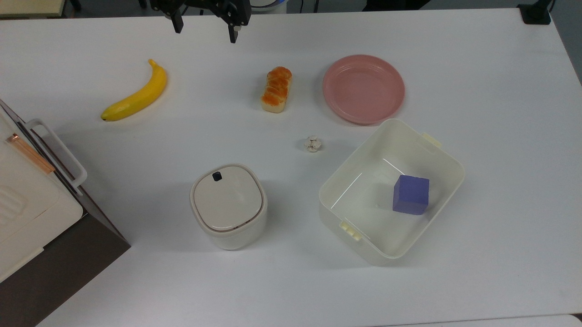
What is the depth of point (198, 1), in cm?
59.1
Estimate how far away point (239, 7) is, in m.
0.585
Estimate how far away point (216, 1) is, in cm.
58.5
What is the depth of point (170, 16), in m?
0.636
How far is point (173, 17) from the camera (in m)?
0.632
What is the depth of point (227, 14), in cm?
60.4
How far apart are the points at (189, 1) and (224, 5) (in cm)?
5.1
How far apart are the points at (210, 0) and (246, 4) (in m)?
0.053
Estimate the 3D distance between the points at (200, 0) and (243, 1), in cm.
6.1
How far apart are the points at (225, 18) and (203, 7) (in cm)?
3.5
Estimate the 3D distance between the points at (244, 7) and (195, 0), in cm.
7.3
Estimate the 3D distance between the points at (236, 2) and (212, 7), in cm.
3.9
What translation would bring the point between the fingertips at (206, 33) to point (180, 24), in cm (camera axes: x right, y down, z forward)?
-4.2, -1.3, -0.6
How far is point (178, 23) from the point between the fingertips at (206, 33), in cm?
4.6
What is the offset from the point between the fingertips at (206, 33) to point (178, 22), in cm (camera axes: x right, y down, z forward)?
-4.3, -1.2, -1.5
